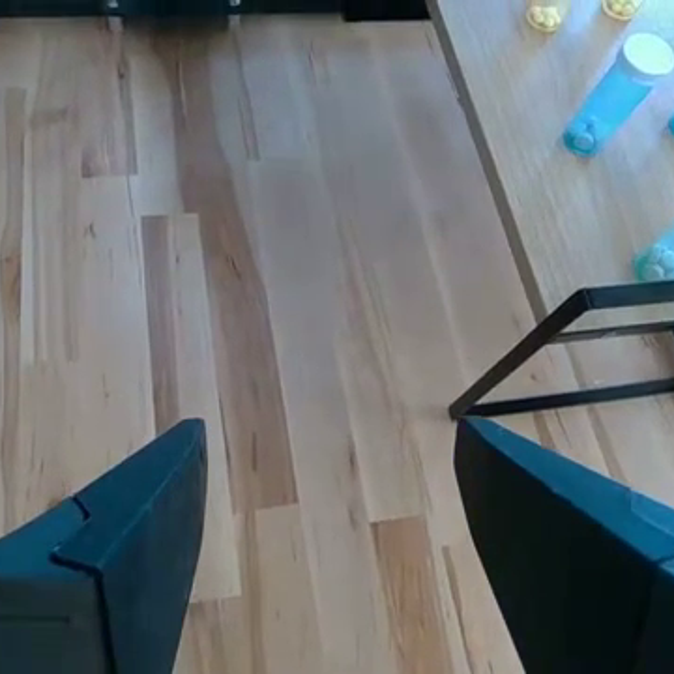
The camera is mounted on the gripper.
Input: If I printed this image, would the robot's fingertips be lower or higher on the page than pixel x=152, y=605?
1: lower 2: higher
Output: 2
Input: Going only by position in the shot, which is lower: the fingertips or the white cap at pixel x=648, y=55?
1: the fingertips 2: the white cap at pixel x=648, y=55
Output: 1
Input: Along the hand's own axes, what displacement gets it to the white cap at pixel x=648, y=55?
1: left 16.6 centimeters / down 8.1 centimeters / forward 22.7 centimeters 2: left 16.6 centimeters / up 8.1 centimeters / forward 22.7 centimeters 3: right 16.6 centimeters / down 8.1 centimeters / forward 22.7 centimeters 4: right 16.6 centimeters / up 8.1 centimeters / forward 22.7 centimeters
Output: 4
